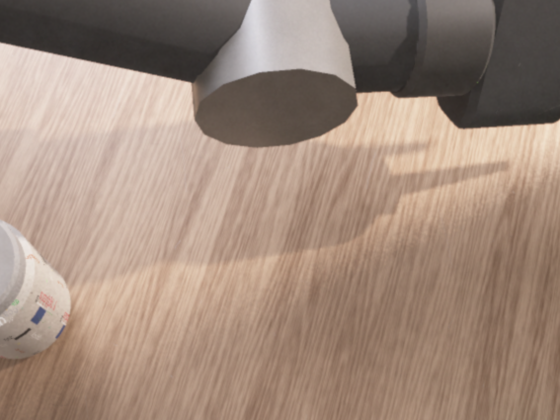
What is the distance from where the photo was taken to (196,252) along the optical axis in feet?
1.525

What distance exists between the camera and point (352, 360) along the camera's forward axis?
1.466 ft

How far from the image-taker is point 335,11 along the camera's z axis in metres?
0.345

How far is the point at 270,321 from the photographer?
0.452 metres

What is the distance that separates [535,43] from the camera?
1.241 feet

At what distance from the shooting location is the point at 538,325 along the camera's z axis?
46.1 cm

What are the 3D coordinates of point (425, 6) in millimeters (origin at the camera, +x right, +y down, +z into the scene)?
(71, -100, 351)

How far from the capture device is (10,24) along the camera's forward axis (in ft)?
0.946

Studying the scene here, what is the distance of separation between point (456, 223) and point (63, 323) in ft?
0.871

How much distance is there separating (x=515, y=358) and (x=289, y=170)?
190 millimetres

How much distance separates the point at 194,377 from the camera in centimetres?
43.8

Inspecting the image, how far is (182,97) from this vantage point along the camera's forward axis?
50.3 centimetres

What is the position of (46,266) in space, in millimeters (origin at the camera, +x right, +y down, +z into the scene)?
(-134, 32, 398)

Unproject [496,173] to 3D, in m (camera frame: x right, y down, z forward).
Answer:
(0.149, -0.025, 0.496)
